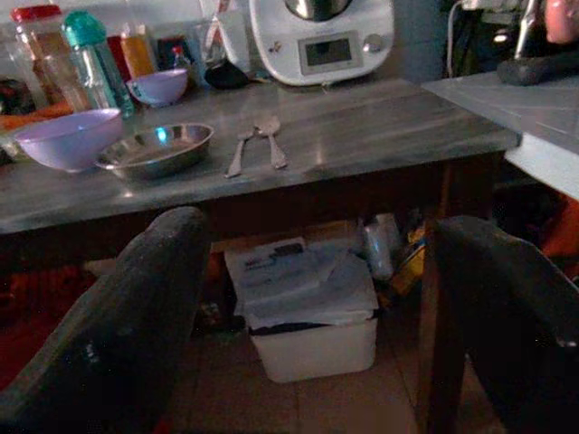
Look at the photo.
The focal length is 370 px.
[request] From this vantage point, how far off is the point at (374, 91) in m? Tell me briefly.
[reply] About 0.657 m from the camera.
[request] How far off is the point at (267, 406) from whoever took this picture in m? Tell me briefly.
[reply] Roughly 0.940 m from the viewpoint.
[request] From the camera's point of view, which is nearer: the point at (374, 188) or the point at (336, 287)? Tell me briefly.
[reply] Should be the point at (374, 188).
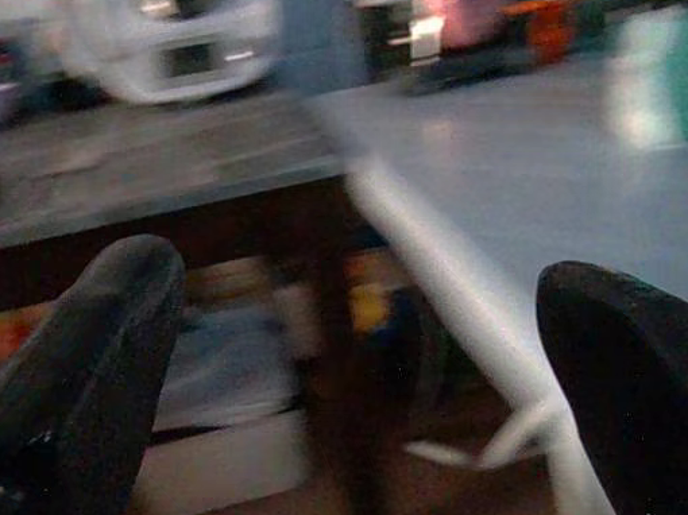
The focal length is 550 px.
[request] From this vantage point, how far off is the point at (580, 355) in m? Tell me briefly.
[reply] About 0.090 m from the camera.
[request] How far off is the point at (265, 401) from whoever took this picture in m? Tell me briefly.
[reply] Roughly 0.937 m from the viewpoint.
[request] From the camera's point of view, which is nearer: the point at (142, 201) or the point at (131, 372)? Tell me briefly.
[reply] Should be the point at (131, 372).
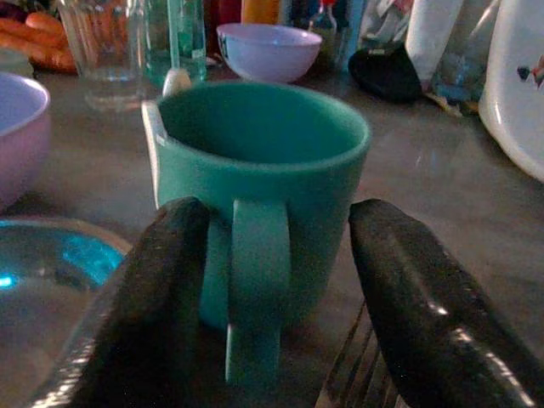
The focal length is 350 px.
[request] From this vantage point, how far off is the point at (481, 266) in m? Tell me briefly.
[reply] About 0.202 m from the camera.
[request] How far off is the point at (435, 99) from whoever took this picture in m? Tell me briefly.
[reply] Roughly 0.460 m from the viewpoint.
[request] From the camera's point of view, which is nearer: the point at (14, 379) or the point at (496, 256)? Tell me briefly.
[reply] Should be the point at (14, 379).
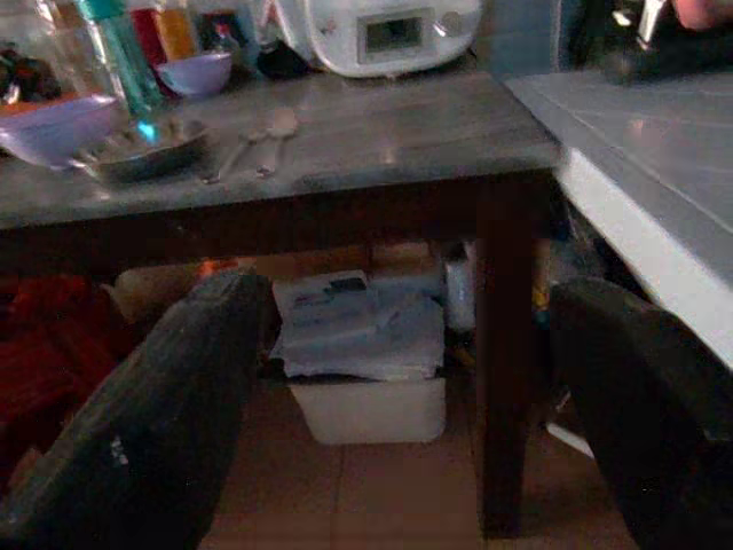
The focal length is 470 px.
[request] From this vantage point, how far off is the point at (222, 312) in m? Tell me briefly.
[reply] About 0.077 m from the camera.
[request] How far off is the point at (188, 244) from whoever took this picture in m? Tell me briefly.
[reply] Roughly 0.479 m from the viewpoint.
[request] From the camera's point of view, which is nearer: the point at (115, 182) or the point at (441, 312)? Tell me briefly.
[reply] Should be the point at (115, 182).
